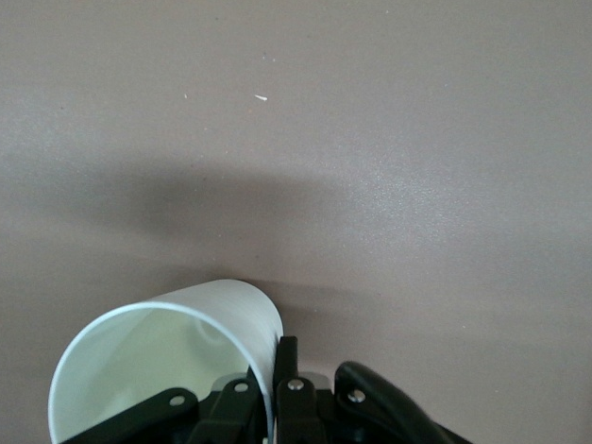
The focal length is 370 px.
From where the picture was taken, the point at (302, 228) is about 192 millimetres away.
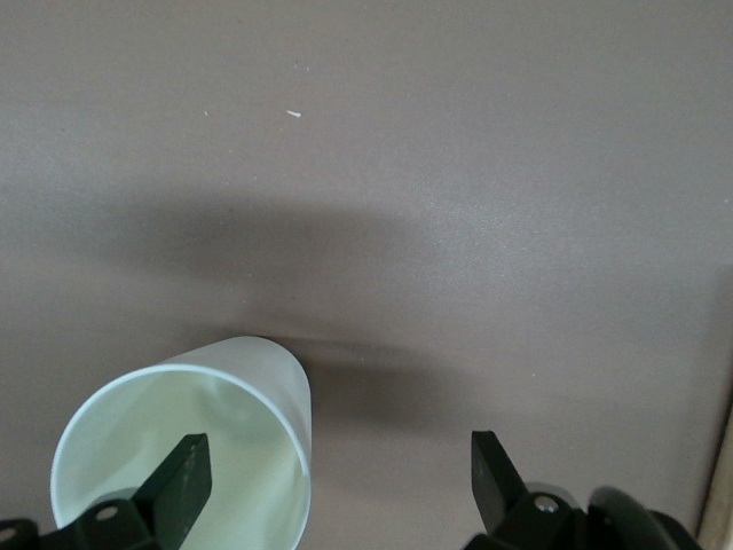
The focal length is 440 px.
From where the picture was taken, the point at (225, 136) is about 196 millimetres away.
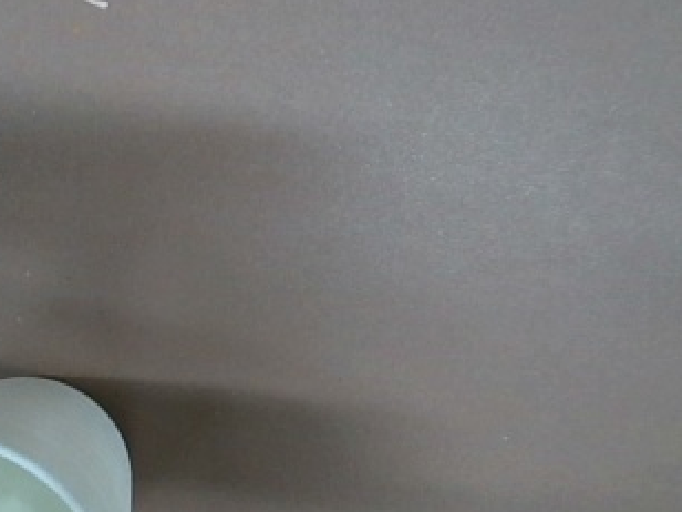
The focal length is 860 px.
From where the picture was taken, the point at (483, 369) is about 239 millimetres away.
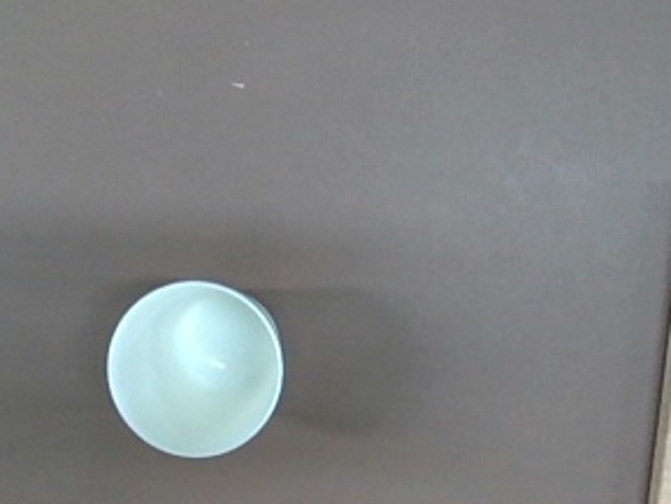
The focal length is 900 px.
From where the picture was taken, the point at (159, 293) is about 385 millimetres away.
